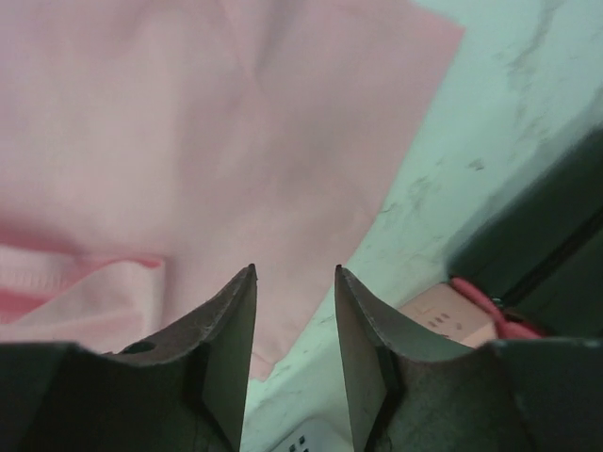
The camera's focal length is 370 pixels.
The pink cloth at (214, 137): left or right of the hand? left
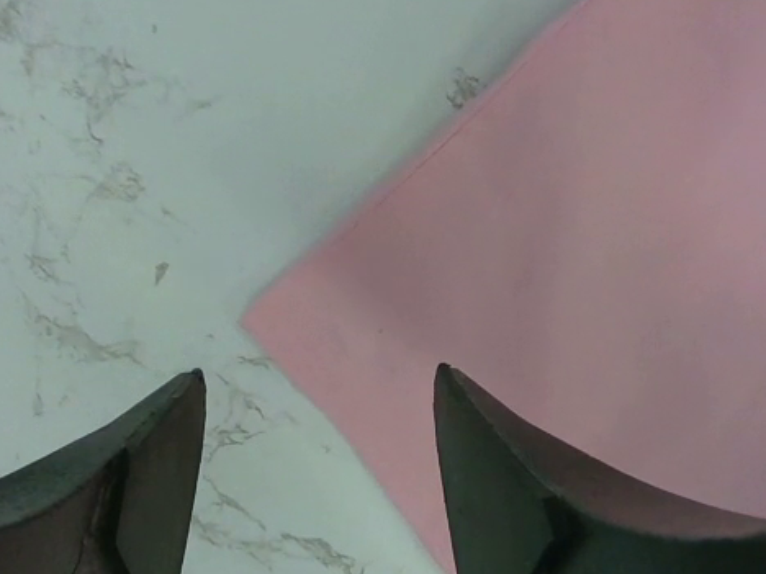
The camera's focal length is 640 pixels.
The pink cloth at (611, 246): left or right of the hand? right
